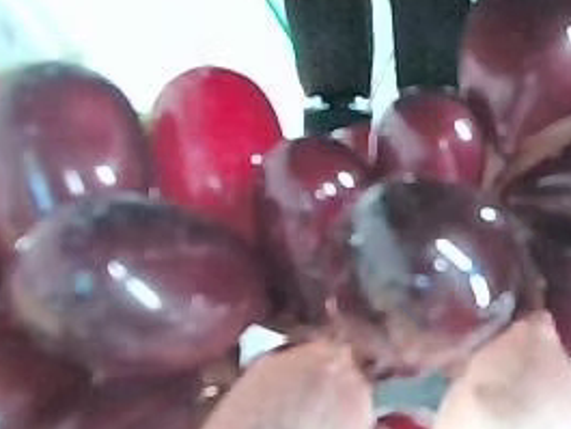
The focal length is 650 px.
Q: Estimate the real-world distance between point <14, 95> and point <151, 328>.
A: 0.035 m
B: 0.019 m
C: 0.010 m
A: A: 0.035 m
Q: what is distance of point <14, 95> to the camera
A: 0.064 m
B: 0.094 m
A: B: 0.094 m
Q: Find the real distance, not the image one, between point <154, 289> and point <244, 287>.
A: 0.013 m
